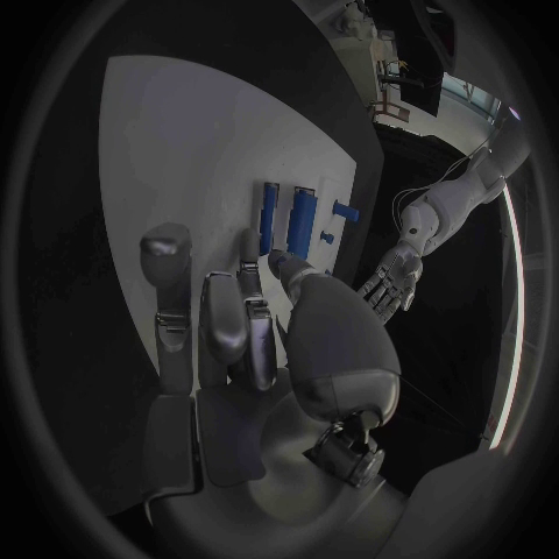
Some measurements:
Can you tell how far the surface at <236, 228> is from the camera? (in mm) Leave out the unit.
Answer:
135
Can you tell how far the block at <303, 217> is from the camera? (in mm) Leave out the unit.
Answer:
155
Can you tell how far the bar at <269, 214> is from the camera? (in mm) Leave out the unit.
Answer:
135
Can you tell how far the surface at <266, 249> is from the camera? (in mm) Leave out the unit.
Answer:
148
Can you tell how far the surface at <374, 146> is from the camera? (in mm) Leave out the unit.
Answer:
359
